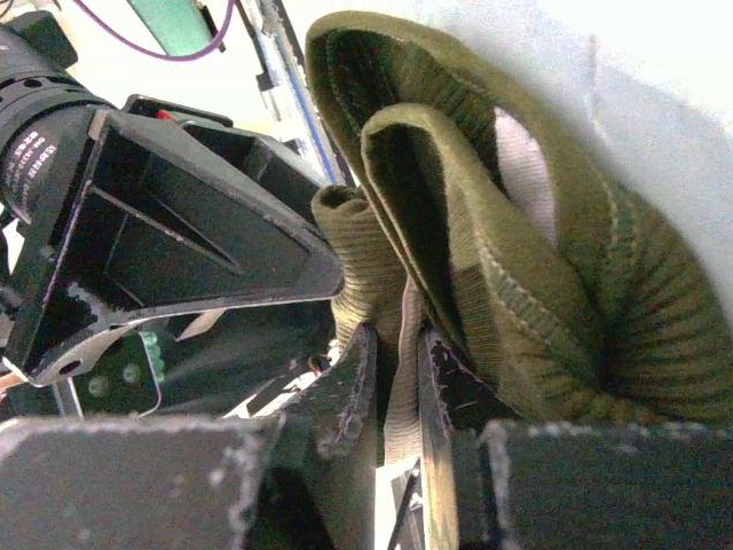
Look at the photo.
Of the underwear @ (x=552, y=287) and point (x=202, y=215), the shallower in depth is the underwear @ (x=552, y=287).
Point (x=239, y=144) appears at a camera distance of 20 cm.
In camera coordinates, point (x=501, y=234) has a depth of 9 cm.
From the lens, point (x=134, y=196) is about 16 cm away.
